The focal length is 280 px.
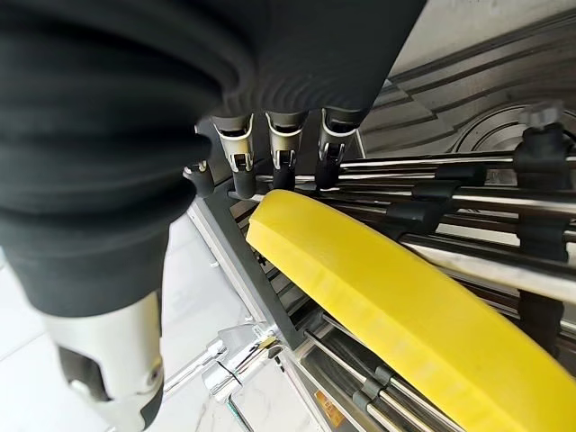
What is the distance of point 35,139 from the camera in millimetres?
47

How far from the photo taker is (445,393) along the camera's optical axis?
0.090 metres

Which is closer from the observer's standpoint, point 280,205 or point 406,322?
point 406,322

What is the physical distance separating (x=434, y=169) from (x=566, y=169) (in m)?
0.050

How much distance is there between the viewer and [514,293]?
0.117 m

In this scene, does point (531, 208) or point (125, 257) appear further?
point (531, 208)

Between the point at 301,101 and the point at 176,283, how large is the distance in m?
0.425

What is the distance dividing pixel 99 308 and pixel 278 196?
0.084 meters

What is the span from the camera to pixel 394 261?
9.9cm

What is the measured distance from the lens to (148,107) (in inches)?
2.08

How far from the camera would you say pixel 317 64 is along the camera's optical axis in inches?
3.01

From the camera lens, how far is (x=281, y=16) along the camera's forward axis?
6.1cm

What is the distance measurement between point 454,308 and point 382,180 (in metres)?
0.080

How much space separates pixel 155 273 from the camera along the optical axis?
70mm

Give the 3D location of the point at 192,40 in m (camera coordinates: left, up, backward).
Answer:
(0.015, 0.036, -0.054)

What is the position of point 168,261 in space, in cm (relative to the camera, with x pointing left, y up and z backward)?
(16.2, -4.8, -44.3)

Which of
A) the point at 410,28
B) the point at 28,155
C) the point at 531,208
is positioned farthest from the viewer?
the point at 531,208

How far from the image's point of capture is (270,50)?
0.068 m

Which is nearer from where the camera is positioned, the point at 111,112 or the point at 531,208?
the point at 111,112

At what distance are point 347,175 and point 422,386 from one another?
0.368ft

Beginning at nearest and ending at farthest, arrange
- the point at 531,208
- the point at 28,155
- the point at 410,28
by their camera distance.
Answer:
the point at 28,155 < the point at 410,28 < the point at 531,208

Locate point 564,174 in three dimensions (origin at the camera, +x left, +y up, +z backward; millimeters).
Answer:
(-99, 19, -95)

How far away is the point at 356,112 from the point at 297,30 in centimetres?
4.7
